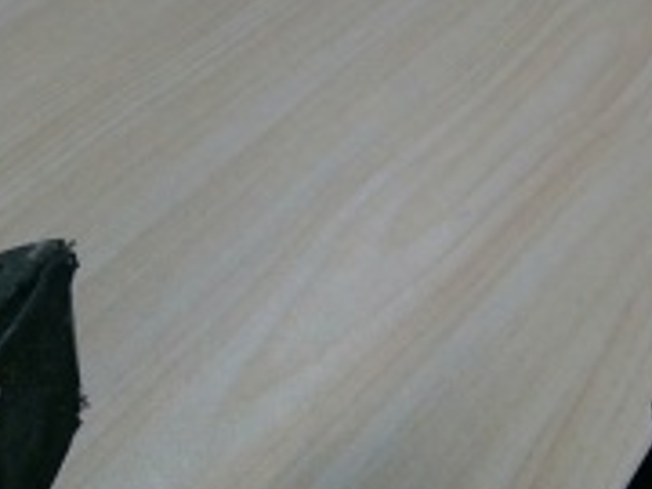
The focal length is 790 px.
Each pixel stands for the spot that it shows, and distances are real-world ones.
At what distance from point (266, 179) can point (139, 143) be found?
0.033m

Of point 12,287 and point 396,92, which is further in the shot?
point 396,92

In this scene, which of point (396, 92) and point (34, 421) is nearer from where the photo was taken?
point (34, 421)

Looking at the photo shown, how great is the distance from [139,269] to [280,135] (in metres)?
0.050

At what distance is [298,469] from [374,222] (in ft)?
0.197

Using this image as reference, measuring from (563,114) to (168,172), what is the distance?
10.3 cm

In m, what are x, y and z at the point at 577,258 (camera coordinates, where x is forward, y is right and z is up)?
(0.180, 0.057, -0.003)

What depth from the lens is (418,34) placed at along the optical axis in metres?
0.221

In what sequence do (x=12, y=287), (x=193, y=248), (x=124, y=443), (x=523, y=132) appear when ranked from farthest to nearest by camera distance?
1. (x=523, y=132)
2. (x=193, y=248)
3. (x=124, y=443)
4. (x=12, y=287)

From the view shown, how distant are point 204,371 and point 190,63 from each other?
0.295 feet

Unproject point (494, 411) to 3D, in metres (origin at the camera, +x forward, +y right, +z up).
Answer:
(0.158, 0.033, -0.033)

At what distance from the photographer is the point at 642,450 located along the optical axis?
155 millimetres

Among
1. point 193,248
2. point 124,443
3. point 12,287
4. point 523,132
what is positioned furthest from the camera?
point 523,132

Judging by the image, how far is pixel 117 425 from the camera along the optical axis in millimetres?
152

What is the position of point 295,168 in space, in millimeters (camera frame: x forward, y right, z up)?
(191, -8, 19)

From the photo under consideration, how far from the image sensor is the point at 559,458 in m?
0.154

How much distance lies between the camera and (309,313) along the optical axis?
169 millimetres

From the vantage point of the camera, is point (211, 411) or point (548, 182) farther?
point (548, 182)

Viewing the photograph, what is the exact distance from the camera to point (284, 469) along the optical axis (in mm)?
149

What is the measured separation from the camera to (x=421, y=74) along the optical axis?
0.212 metres

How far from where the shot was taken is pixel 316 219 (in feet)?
0.599

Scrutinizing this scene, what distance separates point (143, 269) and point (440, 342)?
0.216 feet

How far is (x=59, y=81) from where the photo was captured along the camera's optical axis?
7.98 inches
